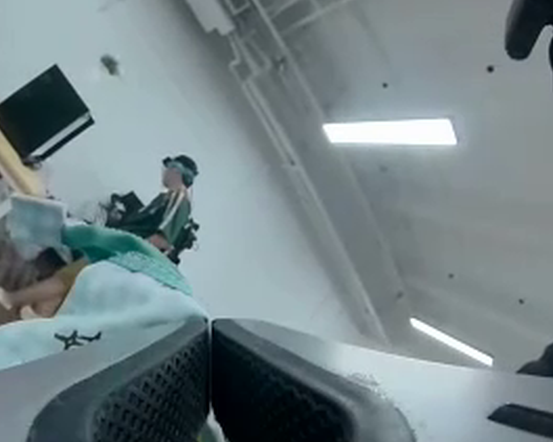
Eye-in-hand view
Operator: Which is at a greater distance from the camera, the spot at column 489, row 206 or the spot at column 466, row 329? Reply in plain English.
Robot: The spot at column 466, row 329, it's more distant.
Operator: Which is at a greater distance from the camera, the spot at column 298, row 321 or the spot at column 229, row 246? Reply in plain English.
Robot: The spot at column 298, row 321, it's more distant.
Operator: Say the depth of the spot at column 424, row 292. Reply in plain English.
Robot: 5.16 m.
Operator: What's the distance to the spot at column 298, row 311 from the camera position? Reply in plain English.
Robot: The camera is 4.82 m from the spot at column 298, row 311.
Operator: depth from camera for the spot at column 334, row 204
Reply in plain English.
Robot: It's about 4.50 m away.
